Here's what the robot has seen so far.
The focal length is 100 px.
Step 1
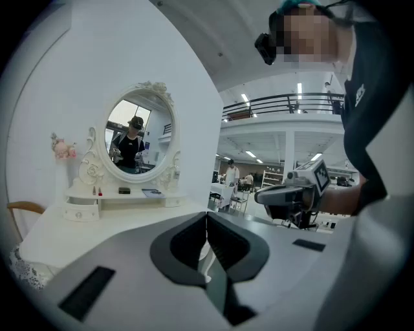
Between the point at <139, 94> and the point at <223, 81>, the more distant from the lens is the point at <223, 81>.
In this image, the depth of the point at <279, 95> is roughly 2.28 m.
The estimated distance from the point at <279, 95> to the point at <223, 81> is 2.65 m.
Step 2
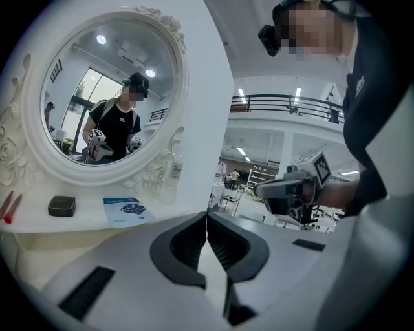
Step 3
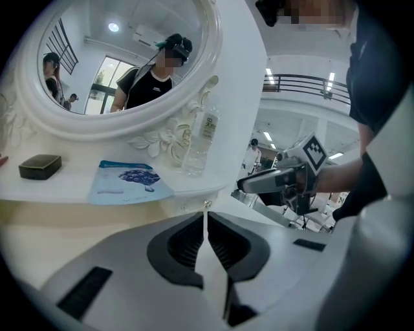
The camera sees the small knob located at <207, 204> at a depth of 0.25 m.
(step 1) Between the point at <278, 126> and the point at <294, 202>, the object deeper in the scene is the point at <278, 126>.
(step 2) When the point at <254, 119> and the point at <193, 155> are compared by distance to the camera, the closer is the point at <193, 155>.
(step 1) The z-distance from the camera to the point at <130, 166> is 0.55 m.
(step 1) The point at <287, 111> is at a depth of 2.17 m.
